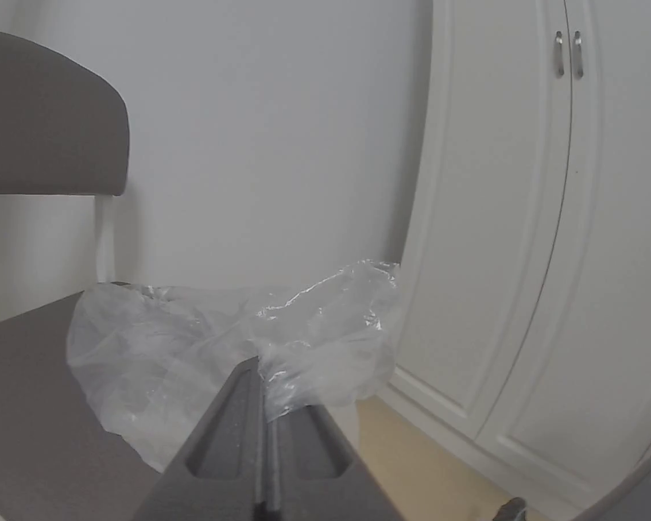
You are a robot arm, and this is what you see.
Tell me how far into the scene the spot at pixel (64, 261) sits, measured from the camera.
approx. 19.0 inches

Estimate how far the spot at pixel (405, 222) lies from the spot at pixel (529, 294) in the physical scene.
approx. 24.1 inches

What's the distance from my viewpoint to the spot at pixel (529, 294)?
approx. 25.4 inches

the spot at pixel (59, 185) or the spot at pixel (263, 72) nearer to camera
the spot at pixel (59, 185)

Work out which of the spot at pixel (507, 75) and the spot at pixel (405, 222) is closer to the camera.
the spot at pixel (507, 75)

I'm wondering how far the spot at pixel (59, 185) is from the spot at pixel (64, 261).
approx. 11.5 inches

